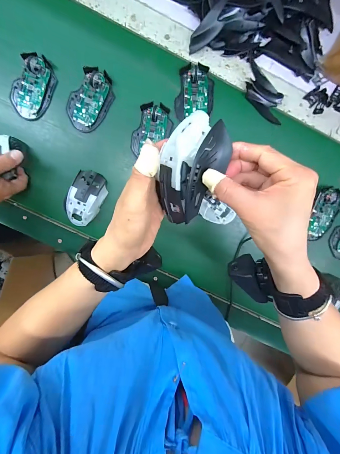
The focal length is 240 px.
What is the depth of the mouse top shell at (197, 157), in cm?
24.0
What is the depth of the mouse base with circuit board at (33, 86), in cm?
45.9
